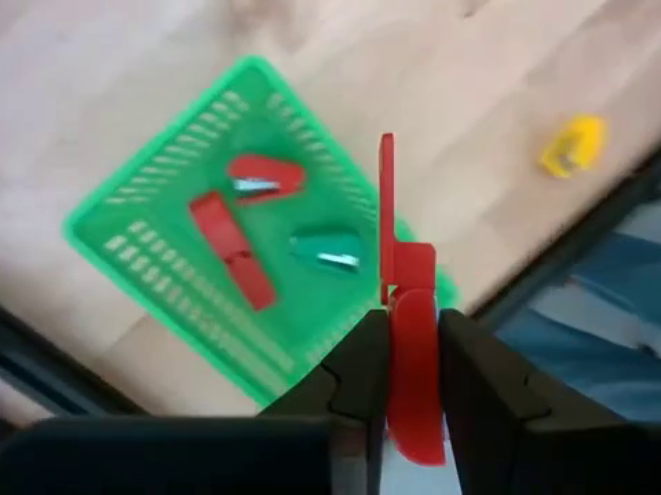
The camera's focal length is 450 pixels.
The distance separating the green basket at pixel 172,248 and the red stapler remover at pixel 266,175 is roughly seven centimetres.
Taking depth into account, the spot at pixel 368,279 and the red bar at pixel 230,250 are nine centimetres apart.
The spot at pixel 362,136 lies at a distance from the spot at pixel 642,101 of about nineteen centimetres.
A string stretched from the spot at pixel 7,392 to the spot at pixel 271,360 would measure fifteen centimetres.
